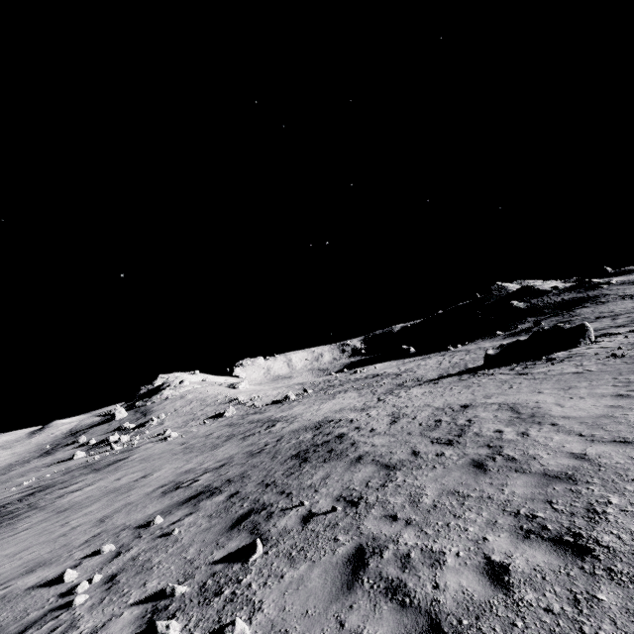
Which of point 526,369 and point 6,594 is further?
point 526,369

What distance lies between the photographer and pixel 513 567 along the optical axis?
3.92 m

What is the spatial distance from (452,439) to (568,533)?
5930mm

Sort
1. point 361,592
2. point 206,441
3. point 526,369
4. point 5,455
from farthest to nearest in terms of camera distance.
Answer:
point 5,455 > point 206,441 > point 526,369 > point 361,592

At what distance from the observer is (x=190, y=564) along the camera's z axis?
20.4 feet

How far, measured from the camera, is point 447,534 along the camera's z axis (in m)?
4.98

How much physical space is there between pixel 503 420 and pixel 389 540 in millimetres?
7480

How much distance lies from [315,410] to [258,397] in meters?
41.3

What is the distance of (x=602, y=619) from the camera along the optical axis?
2.96 metres

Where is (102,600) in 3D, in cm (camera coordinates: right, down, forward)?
(-384, 508, 567)

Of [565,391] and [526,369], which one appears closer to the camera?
[565,391]

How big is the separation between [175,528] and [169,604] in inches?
132

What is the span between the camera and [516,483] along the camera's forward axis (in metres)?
6.04

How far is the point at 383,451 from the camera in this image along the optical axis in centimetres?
1067

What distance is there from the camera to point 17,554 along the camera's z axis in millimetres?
9602

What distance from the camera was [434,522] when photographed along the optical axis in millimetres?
5418

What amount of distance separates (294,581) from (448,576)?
226 centimetres

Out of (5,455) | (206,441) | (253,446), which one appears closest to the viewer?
(253,446)

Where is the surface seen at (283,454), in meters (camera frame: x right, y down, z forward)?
(-1.50, 6.19, 14.30)

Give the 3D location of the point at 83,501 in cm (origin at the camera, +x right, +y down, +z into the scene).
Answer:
(-1092, 865, 1484)

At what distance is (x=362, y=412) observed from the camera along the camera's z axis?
21172 mm

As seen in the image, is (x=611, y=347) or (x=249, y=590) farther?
(x=611, y=347)

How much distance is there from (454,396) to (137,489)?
55.3ft
